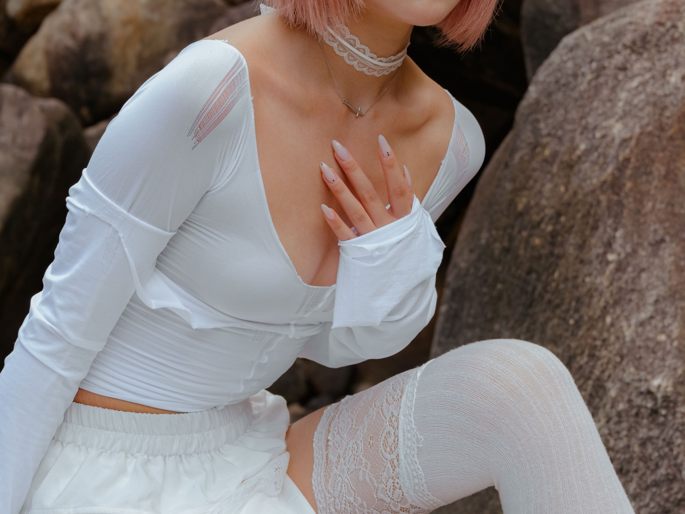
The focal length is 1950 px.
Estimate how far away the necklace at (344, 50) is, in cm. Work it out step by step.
Edges: (259, 9), (405, 57)
Physical size ≈ 12.9 cm
Size in the image = √((405 - 259)² + (57 - 9)²) = 154 px
Distance = focal length × physical size / size in the image = 1950 × 12.9 / 154 = 163.3 cm
